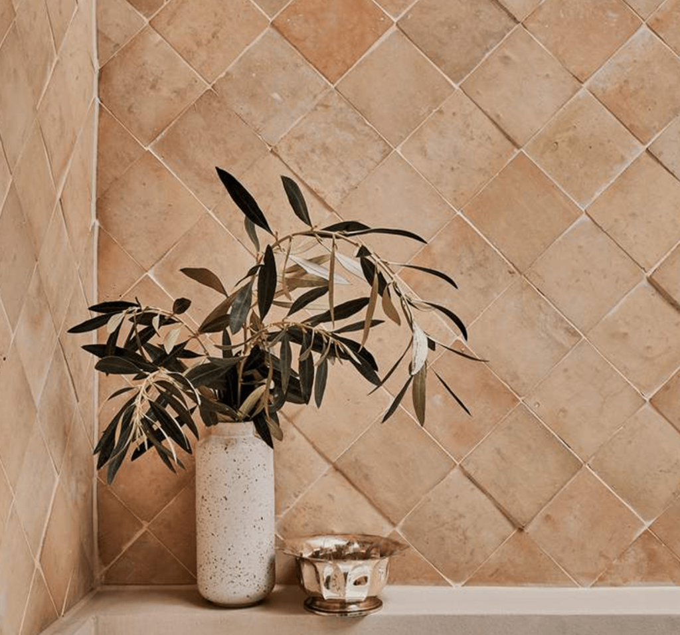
Question: Does the tan tile @ (208,146) fit in 0.2 feet of space side to side?
[A] Yes [B] No
Answer: B

Question: I'm wondering whether the speckled ceramic vase @ (234,516) is less wide than 0.5 feet.
[A] Yes [B] No
Answer: A

Question: The green leaf @ (244,200) — depth?
[A] 4.6 feet [B] 2.4 feet
Answer: A

Question: the plant arrangement @ (256,338) how wide
[A] 5.0 feet [B] 2.5 feet [C] 1.2 feet [D] 10.1 feet
Answer: C

